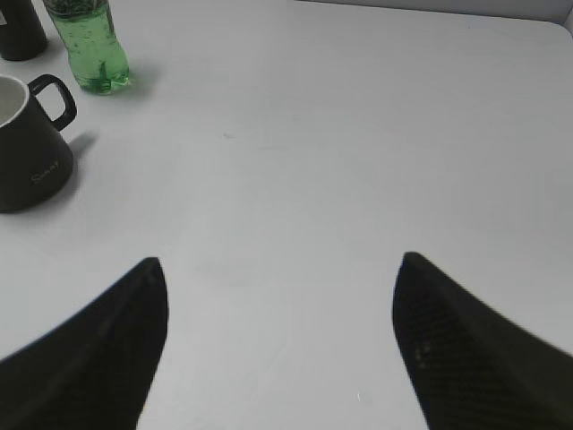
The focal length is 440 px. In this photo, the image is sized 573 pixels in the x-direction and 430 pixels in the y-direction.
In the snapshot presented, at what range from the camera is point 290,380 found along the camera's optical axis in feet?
1.011

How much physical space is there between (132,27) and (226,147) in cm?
26.6

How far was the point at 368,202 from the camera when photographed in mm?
405

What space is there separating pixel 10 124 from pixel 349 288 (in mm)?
294

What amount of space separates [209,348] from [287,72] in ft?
1.107

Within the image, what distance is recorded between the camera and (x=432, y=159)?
0.439 m

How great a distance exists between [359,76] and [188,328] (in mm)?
349

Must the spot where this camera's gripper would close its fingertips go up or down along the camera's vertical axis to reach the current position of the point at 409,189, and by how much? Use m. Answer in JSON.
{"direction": "up", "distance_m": 0.034}

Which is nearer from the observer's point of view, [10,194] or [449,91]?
[10,194]

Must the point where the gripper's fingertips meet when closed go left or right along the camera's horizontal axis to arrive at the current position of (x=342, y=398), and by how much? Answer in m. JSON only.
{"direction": "right", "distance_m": 0.038}

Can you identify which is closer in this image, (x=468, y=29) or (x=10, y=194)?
(x=10, y=194)

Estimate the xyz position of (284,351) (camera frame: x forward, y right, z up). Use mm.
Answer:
(320, -3, -111)

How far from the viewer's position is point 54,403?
6.2 cm

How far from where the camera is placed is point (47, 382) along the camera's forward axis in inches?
2.61

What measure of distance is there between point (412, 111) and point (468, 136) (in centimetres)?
6.5

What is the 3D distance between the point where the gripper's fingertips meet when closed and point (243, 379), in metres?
0.215

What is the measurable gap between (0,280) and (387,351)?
30.8 centimetres

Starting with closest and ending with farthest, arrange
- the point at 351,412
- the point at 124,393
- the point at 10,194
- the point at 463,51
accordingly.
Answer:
the point at 124,393 → the point at 351,412 → the point at 10,194 → the point at 463,51

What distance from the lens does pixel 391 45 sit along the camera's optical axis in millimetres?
565

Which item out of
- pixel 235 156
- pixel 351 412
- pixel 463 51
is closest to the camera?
pixel 351 412

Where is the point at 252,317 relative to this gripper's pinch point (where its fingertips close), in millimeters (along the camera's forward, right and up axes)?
(215, -27, -65)

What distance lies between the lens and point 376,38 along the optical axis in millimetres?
575

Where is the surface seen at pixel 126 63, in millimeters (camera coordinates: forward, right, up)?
(497, -182, 152)

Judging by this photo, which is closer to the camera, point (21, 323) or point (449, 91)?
point (21, 323)

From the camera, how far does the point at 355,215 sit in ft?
1.298

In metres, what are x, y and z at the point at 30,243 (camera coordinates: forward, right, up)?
(0.377, -0.219, -0.038)

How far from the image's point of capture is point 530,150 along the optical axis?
17.59 inches
